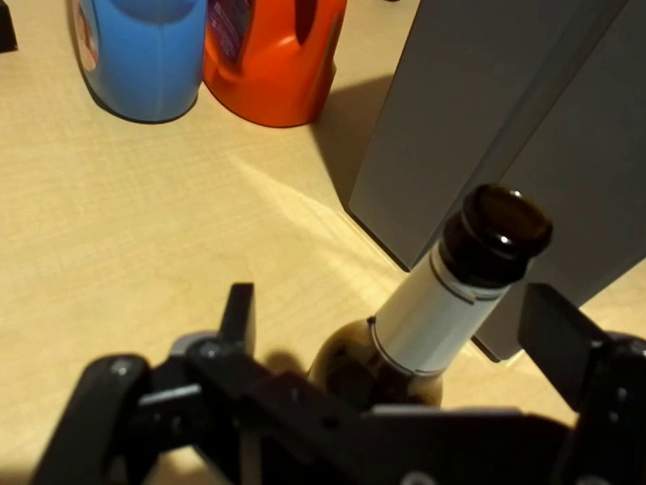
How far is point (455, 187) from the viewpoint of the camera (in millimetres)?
357

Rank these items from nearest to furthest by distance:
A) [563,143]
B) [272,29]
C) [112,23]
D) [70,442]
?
[70,442] < [563,143] < [112,23] < [272,29]

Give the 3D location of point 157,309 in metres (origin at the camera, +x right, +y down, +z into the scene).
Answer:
(-0.120, 0.048, 0.349)

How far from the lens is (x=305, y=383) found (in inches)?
3.78

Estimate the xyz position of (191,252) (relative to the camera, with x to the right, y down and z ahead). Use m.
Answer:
(-0.105, 0.008, 0.388)

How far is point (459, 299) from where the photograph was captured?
15.7 cm

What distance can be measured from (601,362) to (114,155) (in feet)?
1.362

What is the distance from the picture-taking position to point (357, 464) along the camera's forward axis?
2.94 inches

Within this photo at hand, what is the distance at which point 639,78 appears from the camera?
25.1 centimetres

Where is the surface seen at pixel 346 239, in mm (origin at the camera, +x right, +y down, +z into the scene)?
(20, -3, 443)

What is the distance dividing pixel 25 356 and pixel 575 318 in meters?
0.310

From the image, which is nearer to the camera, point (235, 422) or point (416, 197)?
point (235, 422)

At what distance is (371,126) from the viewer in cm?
56.4

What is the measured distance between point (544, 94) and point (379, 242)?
0.648 ft

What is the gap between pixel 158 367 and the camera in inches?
4.51

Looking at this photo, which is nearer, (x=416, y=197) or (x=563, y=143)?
(x=563, y=143)

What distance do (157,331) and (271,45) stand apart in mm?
288

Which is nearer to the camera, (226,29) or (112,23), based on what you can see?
(112,23)

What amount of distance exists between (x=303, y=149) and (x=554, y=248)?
27.0cm

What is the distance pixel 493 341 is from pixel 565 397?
0.850 ft

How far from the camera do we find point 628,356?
12.0 cm

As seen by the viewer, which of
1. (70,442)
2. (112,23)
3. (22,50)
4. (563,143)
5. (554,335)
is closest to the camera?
(70,442)

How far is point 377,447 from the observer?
0.078m
